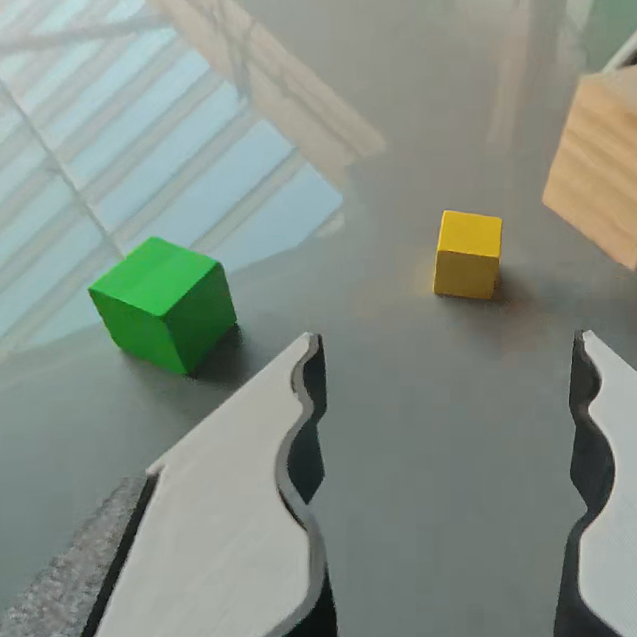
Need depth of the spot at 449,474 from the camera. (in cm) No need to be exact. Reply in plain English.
The depth of the spot at 449,474 is 19 centimetres.
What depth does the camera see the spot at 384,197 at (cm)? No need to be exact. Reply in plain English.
The spot at 384,197 appears at a camera distance of 29 centimetres.
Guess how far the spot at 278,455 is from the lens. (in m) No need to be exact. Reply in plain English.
The estimated depth of the spot at 278,455 from the camera is 0.10 metres.
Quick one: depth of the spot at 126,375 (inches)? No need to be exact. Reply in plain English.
The z-distance from the camera to the spot at 126,375 is 9 inches.
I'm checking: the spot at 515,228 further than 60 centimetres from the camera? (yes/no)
No.
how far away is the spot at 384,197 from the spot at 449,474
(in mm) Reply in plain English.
Going straight from the spot at 449,474 to the spot at 384,197 covers 150 millimetres.
